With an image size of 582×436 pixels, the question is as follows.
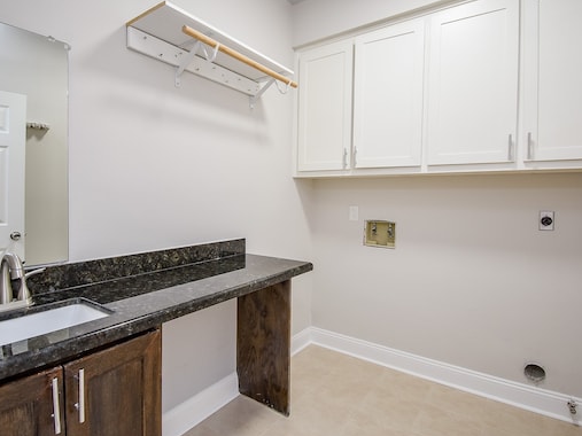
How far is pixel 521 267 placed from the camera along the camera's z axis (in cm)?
208

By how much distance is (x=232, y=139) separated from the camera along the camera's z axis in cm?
208

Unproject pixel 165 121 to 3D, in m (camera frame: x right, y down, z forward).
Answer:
(-0.65, -0.50, 1.68)

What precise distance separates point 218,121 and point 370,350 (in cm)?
203

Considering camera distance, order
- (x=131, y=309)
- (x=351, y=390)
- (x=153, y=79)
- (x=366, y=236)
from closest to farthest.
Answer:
(x=131, y=309) → (x=153, y=79) → (x=351, y=390) → (x=366, y=236)

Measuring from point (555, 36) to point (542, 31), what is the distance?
0.21 ft

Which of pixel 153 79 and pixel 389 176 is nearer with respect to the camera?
pixel 153 79

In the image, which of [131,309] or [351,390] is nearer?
[131,309]

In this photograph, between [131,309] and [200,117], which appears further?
[200,117]

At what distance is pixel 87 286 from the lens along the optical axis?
1.37 m

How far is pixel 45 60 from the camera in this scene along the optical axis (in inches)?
49.2

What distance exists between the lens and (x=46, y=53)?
1.25m

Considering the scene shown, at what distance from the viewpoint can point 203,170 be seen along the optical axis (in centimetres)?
190

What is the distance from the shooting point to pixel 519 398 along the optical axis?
2.08 m

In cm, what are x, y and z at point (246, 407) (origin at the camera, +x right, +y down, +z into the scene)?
(-27, 114, 201)

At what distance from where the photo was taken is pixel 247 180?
2.21m

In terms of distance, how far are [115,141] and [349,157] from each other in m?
1.51

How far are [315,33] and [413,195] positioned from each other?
1.42 meters

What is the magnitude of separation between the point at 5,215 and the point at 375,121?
2.04m

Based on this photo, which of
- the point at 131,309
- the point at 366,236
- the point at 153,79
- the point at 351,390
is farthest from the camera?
the point at 366,236

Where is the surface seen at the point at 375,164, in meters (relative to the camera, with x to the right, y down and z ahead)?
(0.57, -0.37, 2.24)

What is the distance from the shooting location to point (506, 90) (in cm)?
182

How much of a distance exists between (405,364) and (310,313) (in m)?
0.84
